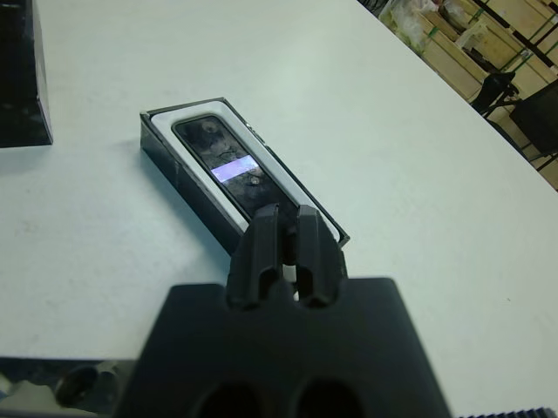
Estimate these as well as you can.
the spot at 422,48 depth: 2191 mm
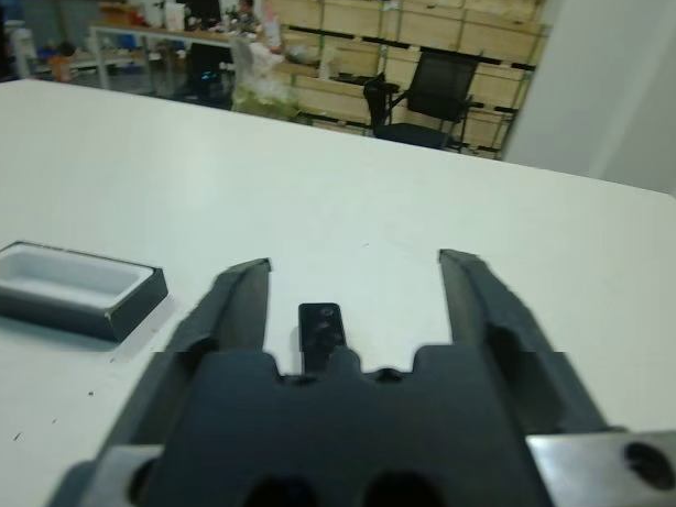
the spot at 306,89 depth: 2732 mm
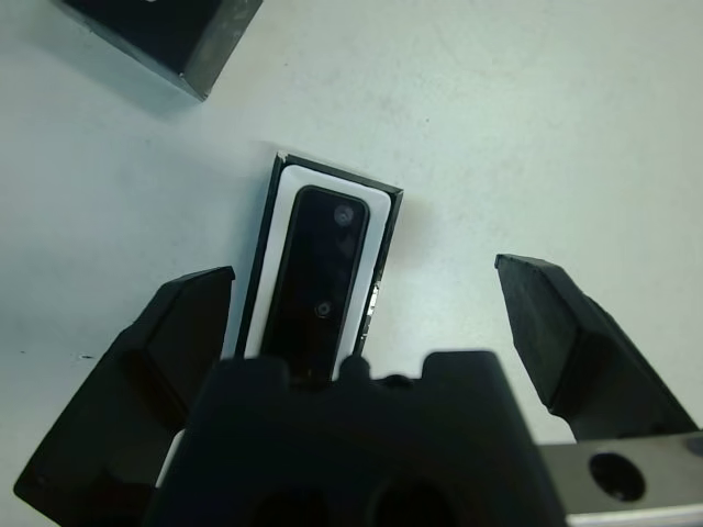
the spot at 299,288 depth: 126 mm
